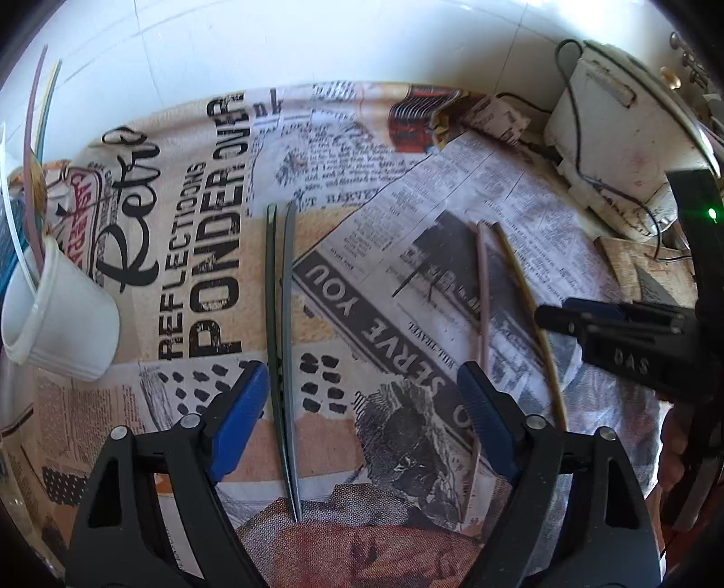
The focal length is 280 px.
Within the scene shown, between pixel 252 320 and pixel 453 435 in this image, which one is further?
pixel 252 320

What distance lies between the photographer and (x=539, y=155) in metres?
0.30

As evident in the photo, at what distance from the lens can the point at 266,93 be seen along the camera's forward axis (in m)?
0.22

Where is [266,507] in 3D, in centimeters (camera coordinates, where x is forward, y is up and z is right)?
(12.4, -13.2, -5.8)

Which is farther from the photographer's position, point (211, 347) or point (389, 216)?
point (389, 216)

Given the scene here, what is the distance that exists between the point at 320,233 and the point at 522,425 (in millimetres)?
184

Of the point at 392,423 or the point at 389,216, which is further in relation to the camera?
the point at 389,216

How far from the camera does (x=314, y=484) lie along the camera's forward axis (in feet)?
0.44

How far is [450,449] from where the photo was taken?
14.9 centimetres

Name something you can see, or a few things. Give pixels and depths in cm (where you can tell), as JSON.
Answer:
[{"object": "worktop", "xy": [362, 226], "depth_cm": 21.4}, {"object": "cup", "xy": [59, 317]}]

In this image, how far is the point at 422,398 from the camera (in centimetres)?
16.3

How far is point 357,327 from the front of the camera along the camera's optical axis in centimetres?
18.0

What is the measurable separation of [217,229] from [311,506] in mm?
214

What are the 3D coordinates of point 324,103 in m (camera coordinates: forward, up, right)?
(0.252, 0.206, -0.042)

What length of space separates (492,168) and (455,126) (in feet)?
0.28

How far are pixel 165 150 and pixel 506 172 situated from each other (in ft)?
1.34

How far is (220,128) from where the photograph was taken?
0.828ft

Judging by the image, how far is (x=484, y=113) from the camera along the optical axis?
0.28 m
